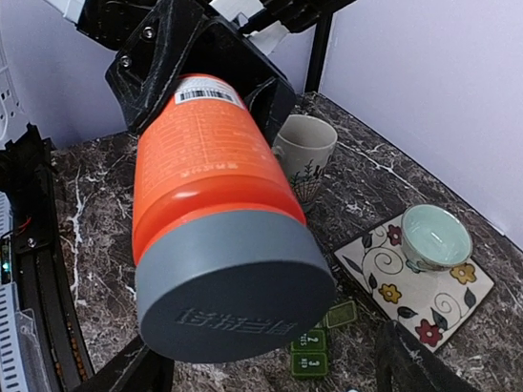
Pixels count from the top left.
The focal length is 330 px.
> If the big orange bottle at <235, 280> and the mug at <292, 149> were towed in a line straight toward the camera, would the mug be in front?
No.
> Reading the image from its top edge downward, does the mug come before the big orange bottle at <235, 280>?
Yes.
